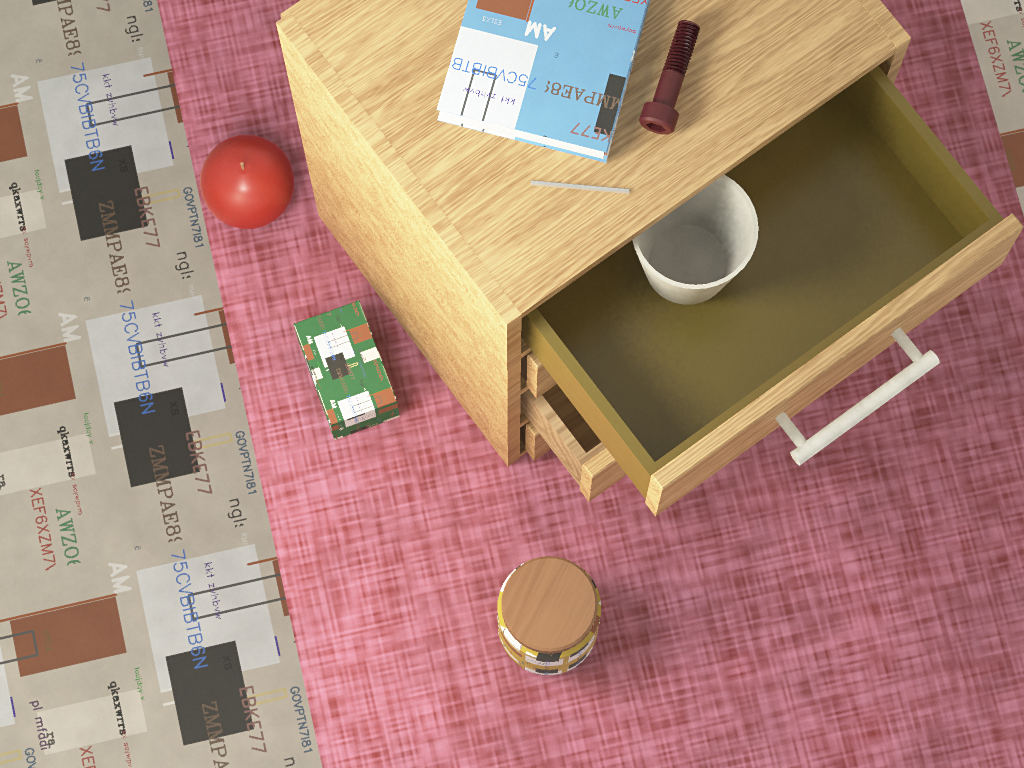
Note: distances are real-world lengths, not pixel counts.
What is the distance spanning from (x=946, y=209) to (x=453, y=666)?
1.826 feet

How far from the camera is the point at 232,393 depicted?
118.08 inches

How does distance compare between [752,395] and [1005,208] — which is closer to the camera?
[752,395]

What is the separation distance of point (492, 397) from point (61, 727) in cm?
102.1

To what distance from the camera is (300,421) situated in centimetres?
223.7

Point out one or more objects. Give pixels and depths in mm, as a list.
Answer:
- bolt [670,81]: 1837 mm
- cup [700,243]: 1931 mm

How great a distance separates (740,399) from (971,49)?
55.3cm

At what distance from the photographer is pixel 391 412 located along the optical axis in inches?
87.16

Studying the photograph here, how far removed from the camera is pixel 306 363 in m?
2.24

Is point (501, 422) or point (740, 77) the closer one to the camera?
point (740, 77)

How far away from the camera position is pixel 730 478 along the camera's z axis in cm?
222.5

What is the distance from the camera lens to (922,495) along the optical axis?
2.22 m

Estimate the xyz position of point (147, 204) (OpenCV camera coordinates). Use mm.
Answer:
(-404, -199, 3053)

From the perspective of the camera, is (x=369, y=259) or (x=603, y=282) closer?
(x=603, y=282)

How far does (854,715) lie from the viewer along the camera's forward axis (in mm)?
2177

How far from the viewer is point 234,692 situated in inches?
114.87

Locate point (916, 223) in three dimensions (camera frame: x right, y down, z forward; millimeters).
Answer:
(285, -113, 1939)

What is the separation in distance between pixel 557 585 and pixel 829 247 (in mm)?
350
